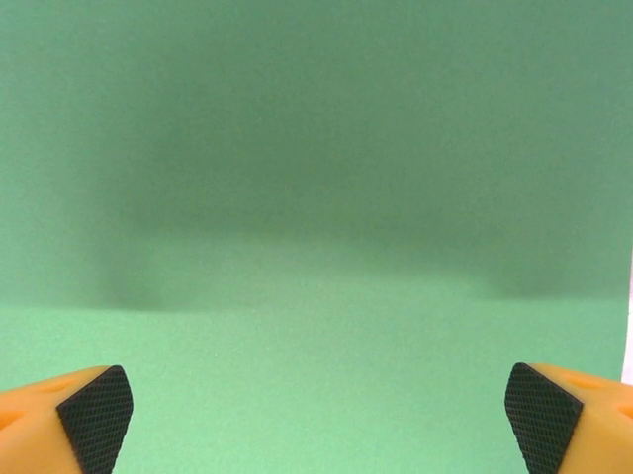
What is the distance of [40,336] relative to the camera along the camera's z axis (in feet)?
0.384

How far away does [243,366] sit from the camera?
122 mm

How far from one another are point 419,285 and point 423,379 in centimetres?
3.4

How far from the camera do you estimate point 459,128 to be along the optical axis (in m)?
0.098

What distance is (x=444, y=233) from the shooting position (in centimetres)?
10.8

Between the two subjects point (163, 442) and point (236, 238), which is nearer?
point (236, 238)

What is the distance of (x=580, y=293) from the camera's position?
0.115 meters

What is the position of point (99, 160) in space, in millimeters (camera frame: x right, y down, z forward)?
(-55, -20, 99)

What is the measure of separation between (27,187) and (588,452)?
13.7 cm

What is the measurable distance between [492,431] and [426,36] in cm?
12.7

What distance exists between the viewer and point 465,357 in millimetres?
123

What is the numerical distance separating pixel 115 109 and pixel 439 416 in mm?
135

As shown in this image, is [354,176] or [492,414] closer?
[354,176]

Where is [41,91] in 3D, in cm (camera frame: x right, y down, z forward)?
(-6.5, -3.6, 9.3)

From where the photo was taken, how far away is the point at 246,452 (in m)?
0.135

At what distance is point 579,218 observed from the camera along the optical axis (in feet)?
0.350
